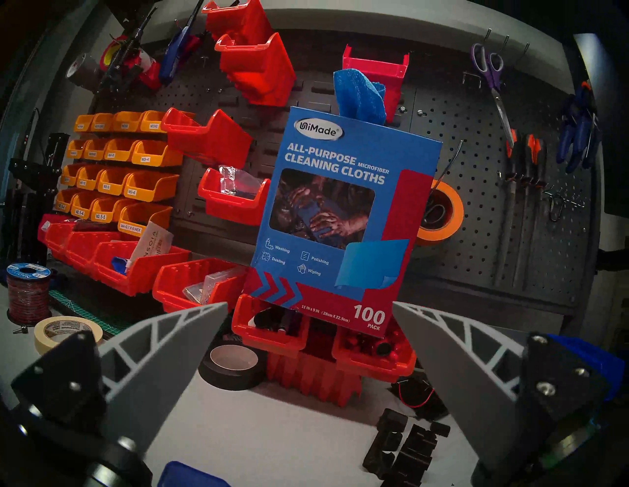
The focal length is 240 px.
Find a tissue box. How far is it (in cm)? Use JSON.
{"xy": [348, 193], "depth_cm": 26.7}
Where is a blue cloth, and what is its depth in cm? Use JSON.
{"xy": [359, 97], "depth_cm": 27.4}
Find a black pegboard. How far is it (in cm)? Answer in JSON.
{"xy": [459, 110], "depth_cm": 44.0}
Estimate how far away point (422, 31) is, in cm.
55.4
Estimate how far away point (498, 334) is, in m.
0.064
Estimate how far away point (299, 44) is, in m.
0.497
